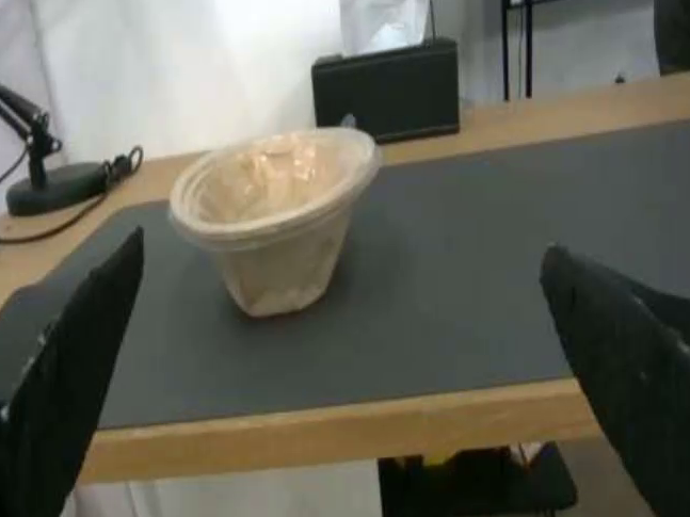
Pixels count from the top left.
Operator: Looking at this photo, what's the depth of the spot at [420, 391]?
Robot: I'd estimate 11.0 inches.
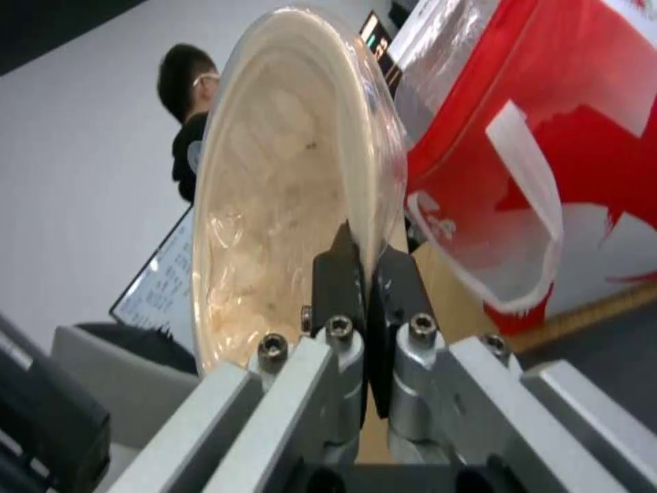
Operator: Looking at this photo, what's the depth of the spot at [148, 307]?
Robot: I'd estimate 88.9 inches.
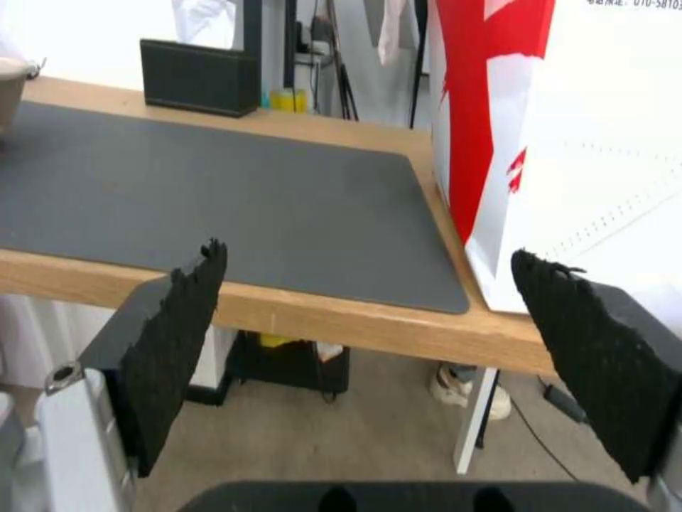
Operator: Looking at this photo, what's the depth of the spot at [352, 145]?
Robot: I'd estimate 24.7 inches.
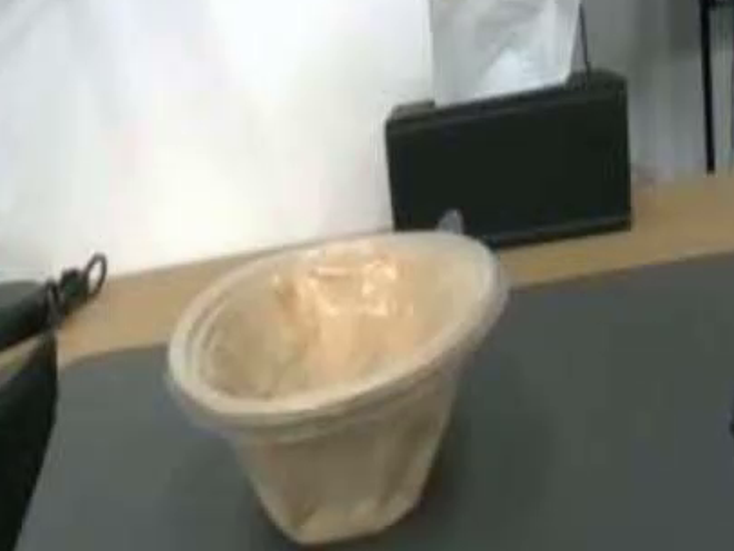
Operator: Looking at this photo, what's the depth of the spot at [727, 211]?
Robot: I'd estimate 28.7 inches.
